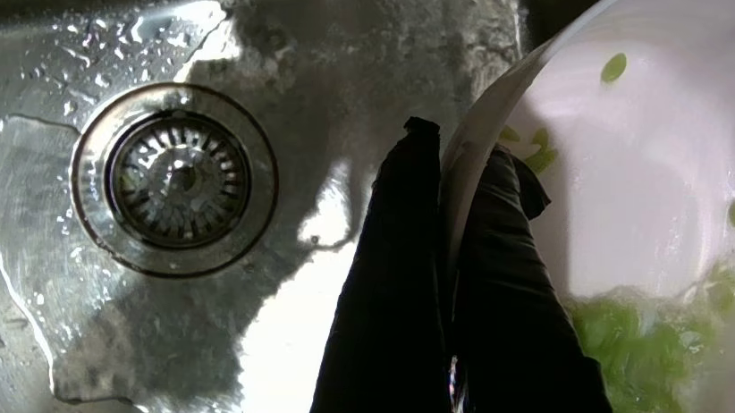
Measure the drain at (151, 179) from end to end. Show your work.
Real span ≈ 11.9 cm
Edges: (71, 179), (276, 179)
Apparent span = 276 - 71 = 205 px
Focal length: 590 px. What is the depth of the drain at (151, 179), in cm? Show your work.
Distance = focal length × real span / apparent span = 590 × 11.9 / 205 = 34.2 cm
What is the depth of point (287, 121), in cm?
36.3
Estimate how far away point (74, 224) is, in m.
0.34
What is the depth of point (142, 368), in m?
0.36
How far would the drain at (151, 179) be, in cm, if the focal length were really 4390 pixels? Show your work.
Distance = focal length × real span / apparent span = 4390 × 11.9 / 205 = 254.8 cm
